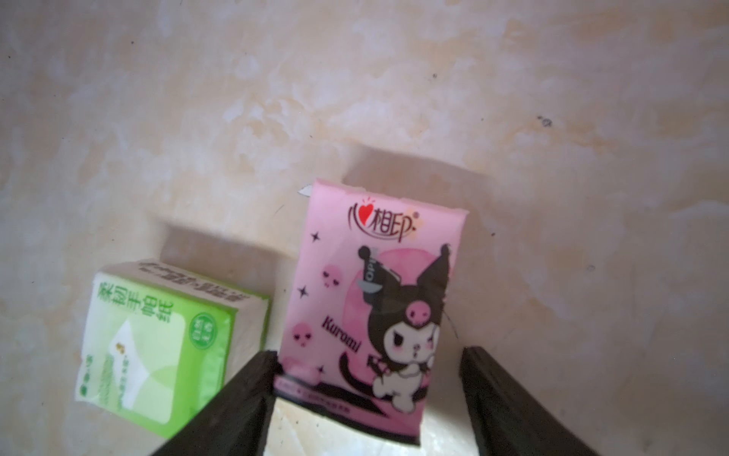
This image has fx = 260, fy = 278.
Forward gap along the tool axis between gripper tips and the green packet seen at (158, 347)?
0.6 centimeters

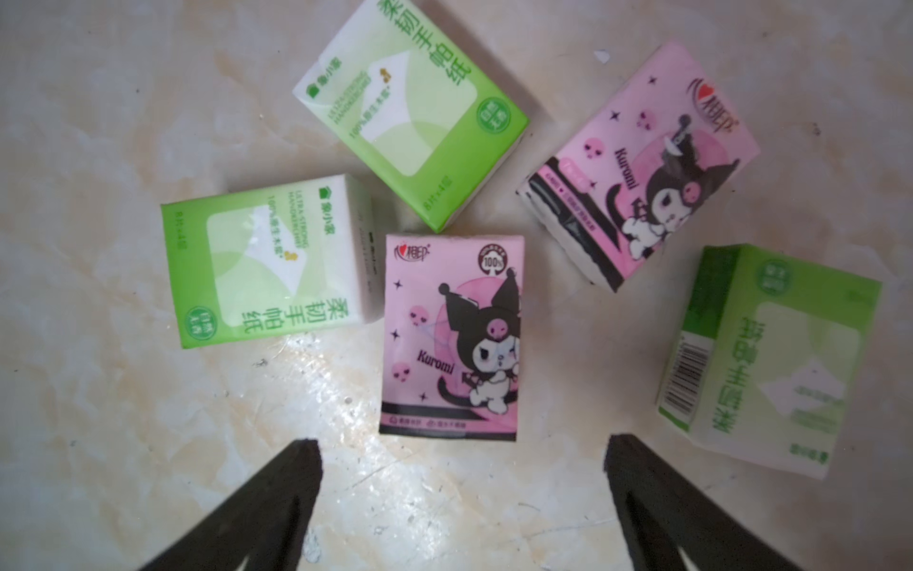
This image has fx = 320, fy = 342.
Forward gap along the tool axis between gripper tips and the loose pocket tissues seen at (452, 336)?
3.6 centimeters

